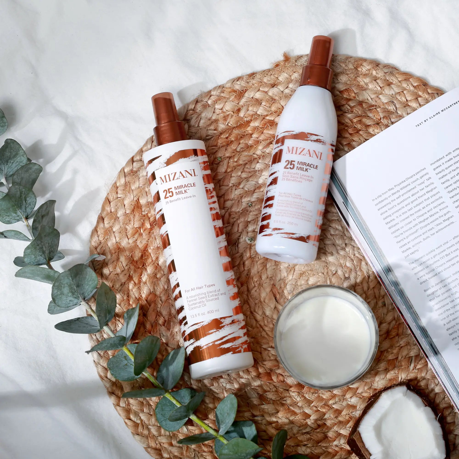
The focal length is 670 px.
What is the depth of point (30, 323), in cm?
64.4
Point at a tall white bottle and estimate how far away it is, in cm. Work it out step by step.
Position in the image: (196, 248)
Endpoints: (161, 94), (223, 372)
Size in pixels = sqrt((223 - 161)**2 + (372 - 94)**2) = 285 px
True size ~ 24.2 cm
Distance from the camera = focal length * true size / size in pixels = 670 * 24.2 / 285 = 56.9 cm
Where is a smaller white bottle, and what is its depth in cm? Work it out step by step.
Position in the image: (301, 163)
Endpoints: (283, 261), (323, 37)
Size in pixels = sqrt((323 - 283)**2 + (261 - 37)**2) = 228 px
True size ~ 19.4 cm
Distance from the camera = focal length * true size / size in pixels = 670 * 19.4 / 228 = 57.0 cm
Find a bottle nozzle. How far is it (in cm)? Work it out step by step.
Position in the image: (319, 63)
Endpoints: (315, 85), (323, 35)
Size in pixels = sqrt((323 - 315)**2 + (85 - 35)**2) = 51 px
True size ~ 4.3 cm
Distance from the camera = focal length * true size / size in pixels = 670 * 4.3 / 51 = 56.5 cm
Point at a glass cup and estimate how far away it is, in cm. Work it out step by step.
Position in the image: (340, 350)
Endpoints: (275, 321), (376, 346)
Size in pixels = sqrt((376 - 275)**2 + (346 - 321)**2) = 104 px
True size ~ 8.9 cm
Distance from the camera = focal length * true size / size in pixels = 670 * 8.9 / 104 = 57.3 cm
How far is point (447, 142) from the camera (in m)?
0.595
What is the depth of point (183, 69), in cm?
64.1
